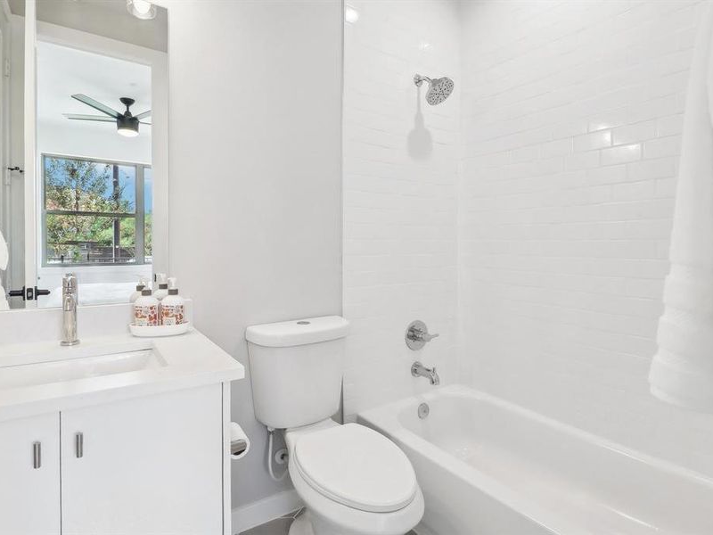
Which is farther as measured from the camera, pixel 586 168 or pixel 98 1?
pixel 586 168

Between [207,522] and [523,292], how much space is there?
166 cm

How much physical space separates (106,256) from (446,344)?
1.69 m

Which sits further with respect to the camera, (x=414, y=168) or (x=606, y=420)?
(x=414, y=168)

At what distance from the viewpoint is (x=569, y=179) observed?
6.23 feet

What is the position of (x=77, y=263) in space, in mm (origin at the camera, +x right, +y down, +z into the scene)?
(-953, -14, 1421)

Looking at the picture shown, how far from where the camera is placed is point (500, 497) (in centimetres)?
136

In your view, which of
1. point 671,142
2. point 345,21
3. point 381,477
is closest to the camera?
point 381,477

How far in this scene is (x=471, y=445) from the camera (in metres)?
2.16

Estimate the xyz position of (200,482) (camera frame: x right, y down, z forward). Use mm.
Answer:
(-403, 557, 1090)

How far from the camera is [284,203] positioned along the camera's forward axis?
182 centimetres

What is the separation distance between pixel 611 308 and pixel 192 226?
5.59 feet

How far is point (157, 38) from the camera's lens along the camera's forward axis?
1.53 meters

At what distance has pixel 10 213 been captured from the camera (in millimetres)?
1322

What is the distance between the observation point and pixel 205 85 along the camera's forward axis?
1626 mm

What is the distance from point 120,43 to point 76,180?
52 cm

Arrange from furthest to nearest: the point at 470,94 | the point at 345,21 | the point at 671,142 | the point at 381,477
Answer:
the point at 470,94, the point at 345,21, the point at 671,142, the point at 381,477

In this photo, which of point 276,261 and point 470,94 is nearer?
point 276,261

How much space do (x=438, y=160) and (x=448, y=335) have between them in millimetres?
950

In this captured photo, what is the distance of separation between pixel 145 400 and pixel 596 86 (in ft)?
6.59

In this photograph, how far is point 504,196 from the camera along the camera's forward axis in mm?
2174

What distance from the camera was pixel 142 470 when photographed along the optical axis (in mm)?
1010

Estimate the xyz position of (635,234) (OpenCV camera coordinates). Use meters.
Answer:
(1.08, -0.13, 1.70)
